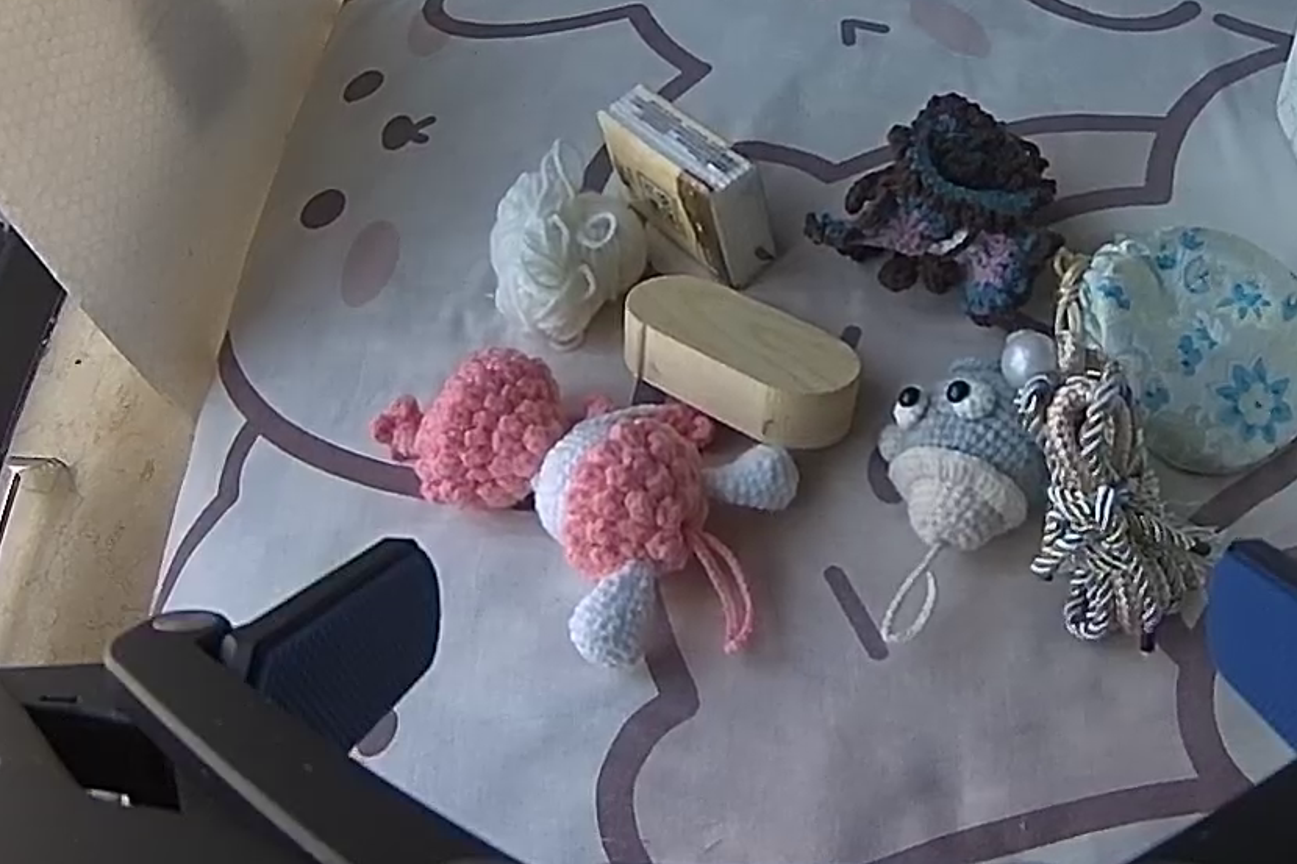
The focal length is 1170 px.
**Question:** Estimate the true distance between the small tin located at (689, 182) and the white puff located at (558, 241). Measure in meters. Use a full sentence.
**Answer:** Measured point to point, the small tin located at (689, 182) and the white puff located at (558, 241) are 0.053m apart.

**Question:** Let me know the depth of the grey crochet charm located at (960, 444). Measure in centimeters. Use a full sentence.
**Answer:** The range from the camera to the grey crochet charm located at (960, 444) is 35.4cm.

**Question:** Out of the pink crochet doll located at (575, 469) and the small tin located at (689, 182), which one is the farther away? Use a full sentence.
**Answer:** Given the pink crochet doll located at (575, 469) and the small tin located at (689, 182), the farther one from the lens is the small tin.

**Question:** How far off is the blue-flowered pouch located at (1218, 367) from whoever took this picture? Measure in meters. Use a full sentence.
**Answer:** The blue-flowered pouch located at (1218, 367) is at a depth of 0.385m.

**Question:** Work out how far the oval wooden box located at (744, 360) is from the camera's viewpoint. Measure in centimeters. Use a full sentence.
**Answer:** From the viewpoint of this photo, the oval wooden box located at (744, 360) is 39.4cm away.

